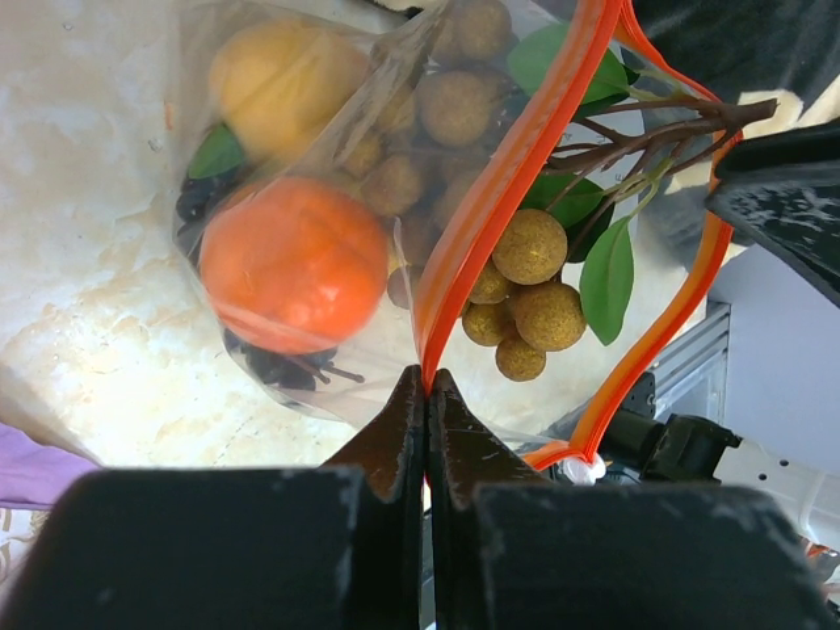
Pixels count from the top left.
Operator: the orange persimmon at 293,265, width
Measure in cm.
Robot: 8 cm.
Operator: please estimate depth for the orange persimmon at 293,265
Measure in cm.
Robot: 21 cm.
